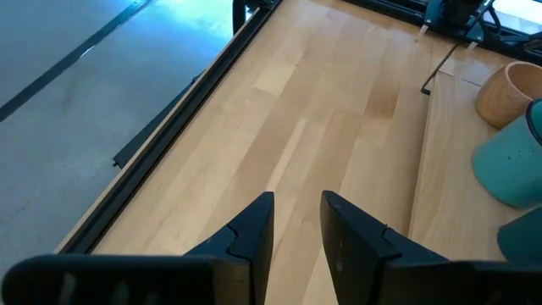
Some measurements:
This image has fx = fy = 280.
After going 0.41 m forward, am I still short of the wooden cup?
Nope

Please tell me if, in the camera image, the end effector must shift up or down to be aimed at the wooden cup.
Up

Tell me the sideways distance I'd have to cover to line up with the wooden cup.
Right by 0.315 m

